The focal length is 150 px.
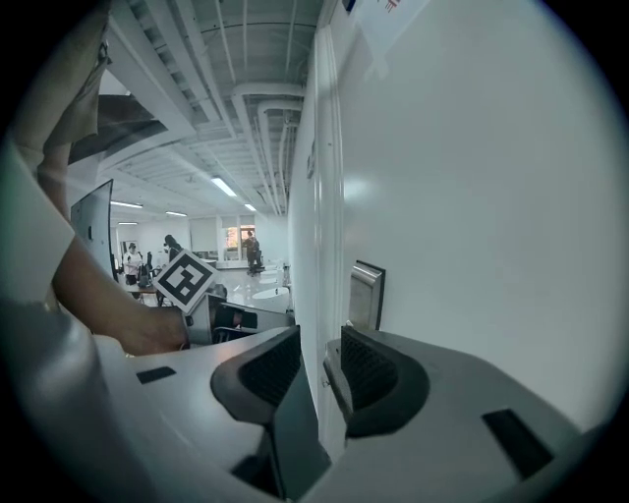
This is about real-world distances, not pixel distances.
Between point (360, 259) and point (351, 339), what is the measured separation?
0.481 ft

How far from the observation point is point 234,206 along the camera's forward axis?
3466mm

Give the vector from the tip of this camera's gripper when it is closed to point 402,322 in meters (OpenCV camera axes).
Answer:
(0.094, 0.017, 0.026)

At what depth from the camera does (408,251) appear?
127mm

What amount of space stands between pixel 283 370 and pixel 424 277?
0.129 meters

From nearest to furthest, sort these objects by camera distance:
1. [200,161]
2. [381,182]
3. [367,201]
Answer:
[381,182]
[367,201]
[200,161]

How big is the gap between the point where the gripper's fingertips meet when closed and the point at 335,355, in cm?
11.9

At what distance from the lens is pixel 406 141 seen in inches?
4.28

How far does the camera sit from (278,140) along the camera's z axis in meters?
1.422

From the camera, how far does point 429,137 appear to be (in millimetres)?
83

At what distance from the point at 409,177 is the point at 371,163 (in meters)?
0.074

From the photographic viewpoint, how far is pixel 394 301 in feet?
0.483

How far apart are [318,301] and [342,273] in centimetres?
13.8

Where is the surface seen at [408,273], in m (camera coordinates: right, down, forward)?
(0.087, 0.018, 0.128)

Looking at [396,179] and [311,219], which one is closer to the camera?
[396,179]

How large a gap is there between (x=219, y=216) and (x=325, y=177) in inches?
161.08

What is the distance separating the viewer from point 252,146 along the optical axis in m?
1.361

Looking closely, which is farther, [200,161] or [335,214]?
[200,161]

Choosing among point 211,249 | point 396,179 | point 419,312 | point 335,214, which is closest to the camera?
point 419,312

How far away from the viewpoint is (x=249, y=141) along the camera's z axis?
49.81 inches

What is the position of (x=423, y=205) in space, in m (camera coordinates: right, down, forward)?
(0.088, -0.041, 0.106)

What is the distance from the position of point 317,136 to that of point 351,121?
0.145 metres

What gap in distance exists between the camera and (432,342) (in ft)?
0.308

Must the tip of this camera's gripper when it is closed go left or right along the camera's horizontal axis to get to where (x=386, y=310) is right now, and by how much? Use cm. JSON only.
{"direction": "right", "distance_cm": 8.8}

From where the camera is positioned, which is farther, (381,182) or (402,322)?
(381,182)

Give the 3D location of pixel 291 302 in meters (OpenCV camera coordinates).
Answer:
(-0.513, 0.932, 2.803)

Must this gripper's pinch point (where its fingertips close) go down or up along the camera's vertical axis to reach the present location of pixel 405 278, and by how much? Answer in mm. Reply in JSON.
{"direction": "up", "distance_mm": 30}
